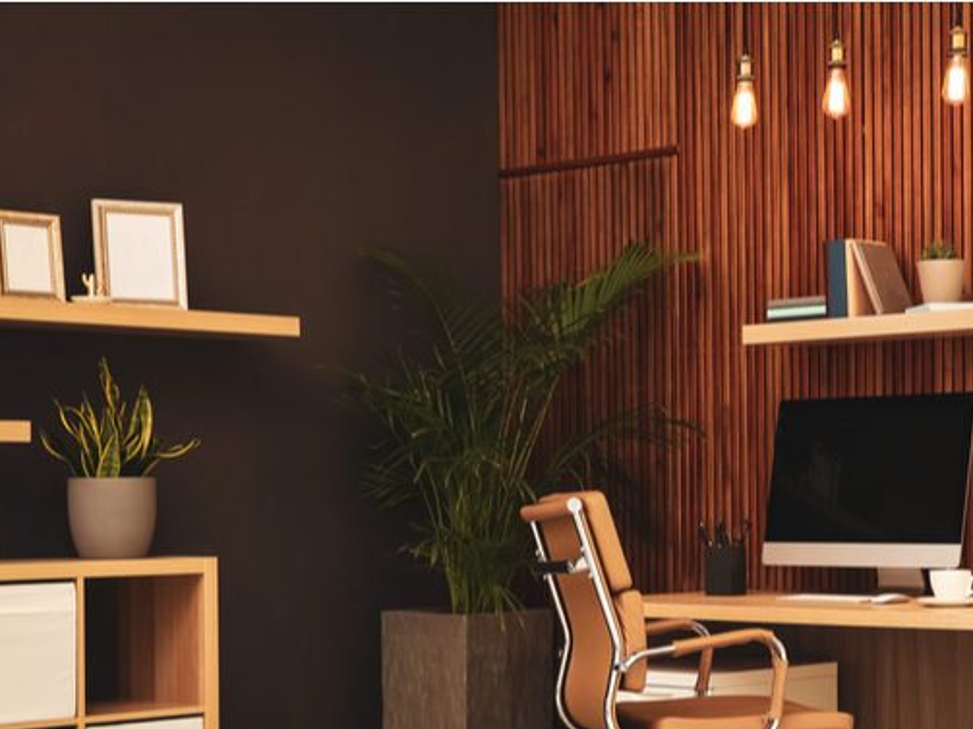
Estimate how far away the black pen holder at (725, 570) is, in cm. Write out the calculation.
Edge pixels: (725, 546), (725, 596)
Real size ≈ 15.4 cm
Size in the image = 596 - 546 = 50 px
Focal length ≈ 1690 px
Depth = focal length · real size / size in the image = 1690 · 15.4 / 50 = 520.5 cm
